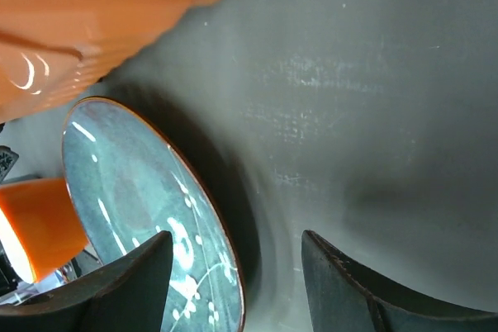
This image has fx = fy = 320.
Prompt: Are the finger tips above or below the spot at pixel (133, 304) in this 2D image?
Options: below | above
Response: above

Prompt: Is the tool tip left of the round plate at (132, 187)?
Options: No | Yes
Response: No

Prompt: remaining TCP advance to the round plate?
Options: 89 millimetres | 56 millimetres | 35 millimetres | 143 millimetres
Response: 89 millimetres

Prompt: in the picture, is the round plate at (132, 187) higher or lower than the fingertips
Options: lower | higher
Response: higher

